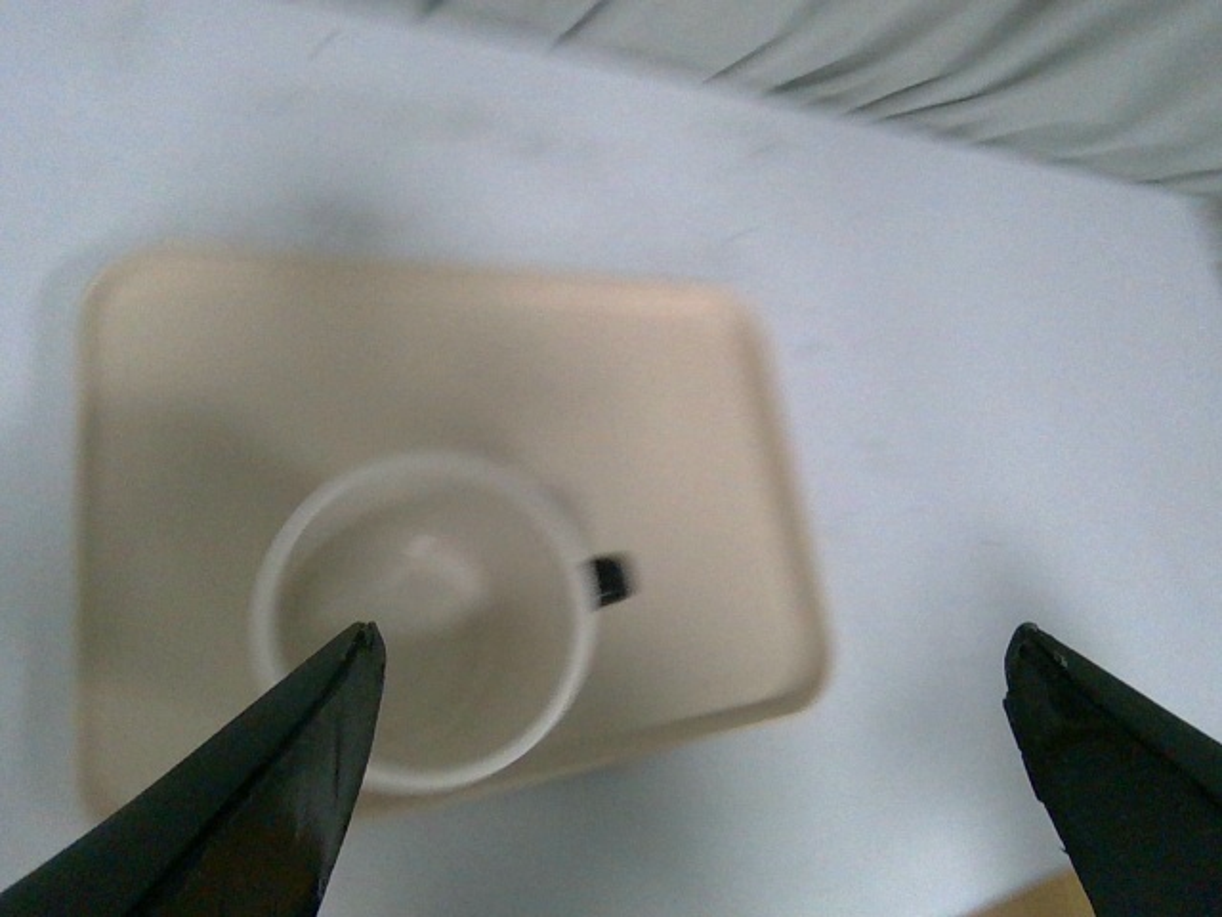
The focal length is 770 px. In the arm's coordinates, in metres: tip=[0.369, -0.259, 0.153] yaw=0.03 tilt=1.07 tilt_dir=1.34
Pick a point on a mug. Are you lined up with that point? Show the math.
Mug: pixel (424, 616)
Spot straight below the gripper: (421, 754)
Gap right in the image ≈ 0.011 m
Gap up in the image ≈ 0.060 m
Image right, in the arm's axes = (cos(yaw), sin(yaw)) = (cos(0.03), sin(0.03)) = (1.000, 0.030)
Image up, in the arm's axes = (-sin(yaw), cos(yaw)) = (-0.030, 1.000)
Move = gap right × image right + gap up × image up = 0.011 × (1.000, 0.030) + 0.060 × (-0.030, 1.000) = (0.009, 0.060) m
New position = tip + move = (0.369, -0.259) + (0.009, 0.060) = (0.378, -0.199) m
Length of the move = √(0.009² + 0.060²) = 0.061 m
Lined up (within 0.02 m)? 0.061 ≥ 0.02, so no
